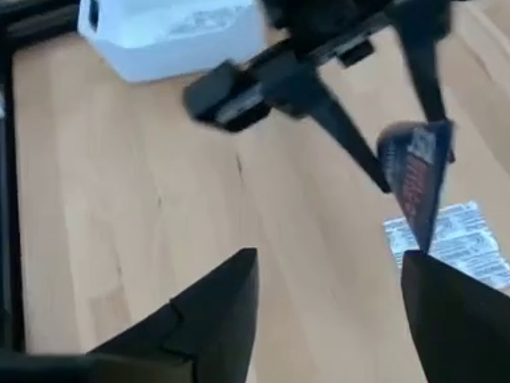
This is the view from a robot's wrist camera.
In pixel coordinates with the origin at the top-left and y increasing downward, which has the larger y value: the silvery blister packet @ column 453, row 246 or the tube @ column 416, row 181?
(A) the tube
(B) the silvery blister packet
B
If a hook dragged the tube @ column 416, row 181 horizontally until it reached the nearer side edge of the picture, would it move left or right?
(A) right
(B) left
A
